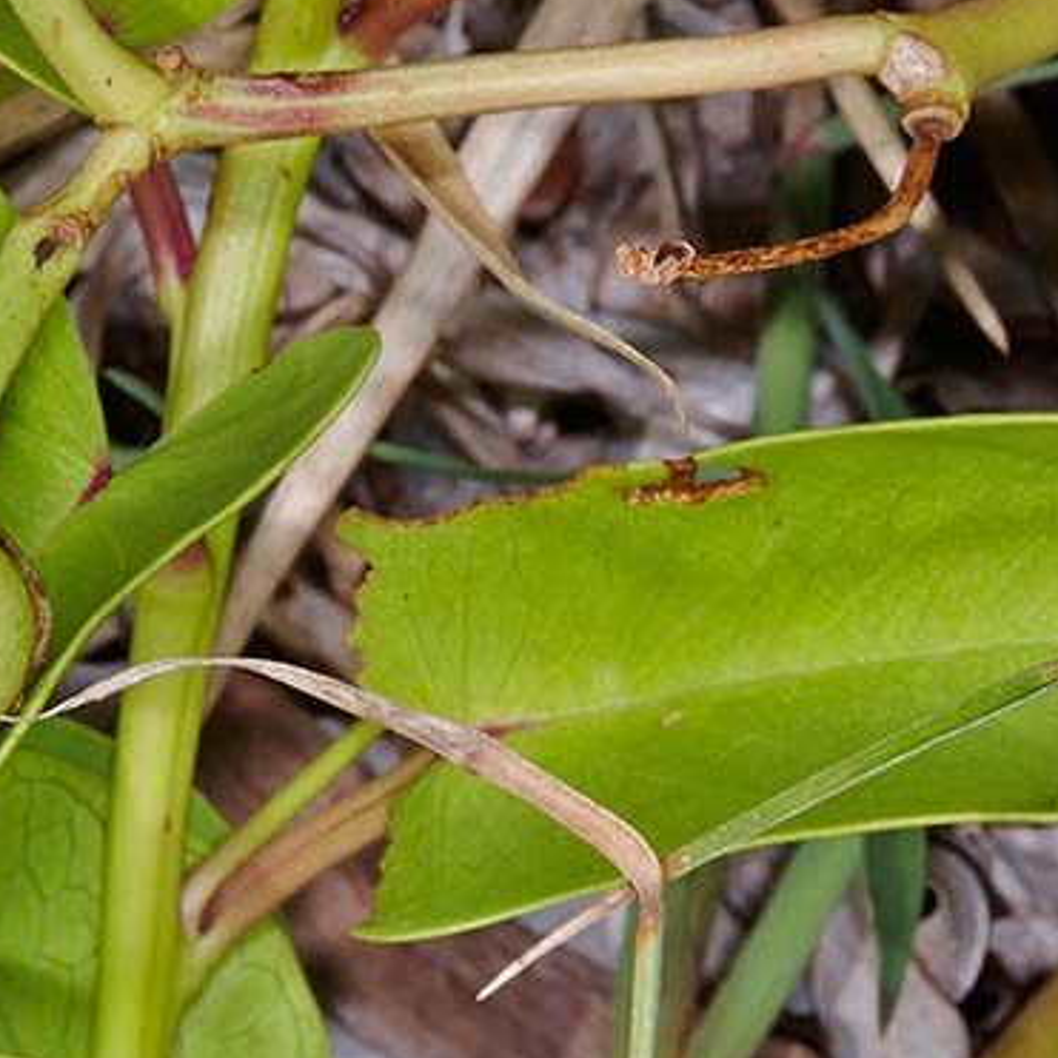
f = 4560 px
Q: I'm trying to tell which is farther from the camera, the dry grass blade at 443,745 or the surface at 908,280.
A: The surface at 908,280
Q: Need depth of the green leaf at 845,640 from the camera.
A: 204 mm
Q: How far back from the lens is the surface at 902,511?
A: 203 mm
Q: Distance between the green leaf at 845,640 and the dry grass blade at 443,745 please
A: 26 mm
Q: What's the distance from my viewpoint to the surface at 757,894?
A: 245 mm
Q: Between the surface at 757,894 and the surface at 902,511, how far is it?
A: 47 mm
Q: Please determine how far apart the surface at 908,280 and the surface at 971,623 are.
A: 46 mm
